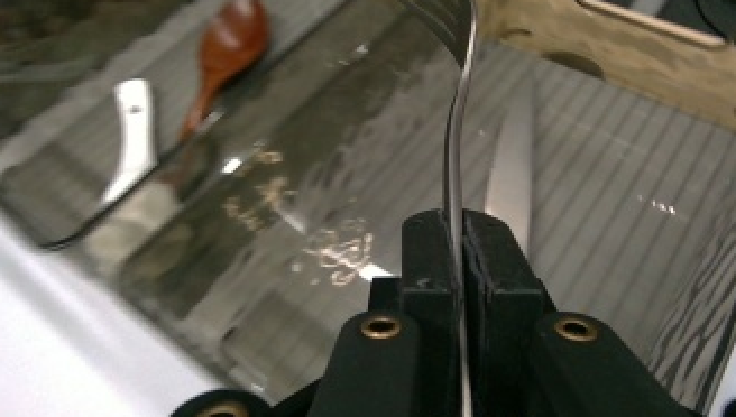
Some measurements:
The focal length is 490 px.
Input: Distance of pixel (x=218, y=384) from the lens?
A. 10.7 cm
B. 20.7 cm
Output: B
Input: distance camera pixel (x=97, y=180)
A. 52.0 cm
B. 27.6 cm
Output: B
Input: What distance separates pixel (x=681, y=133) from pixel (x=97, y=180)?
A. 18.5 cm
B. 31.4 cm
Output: B
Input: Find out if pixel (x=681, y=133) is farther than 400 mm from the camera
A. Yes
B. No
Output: B
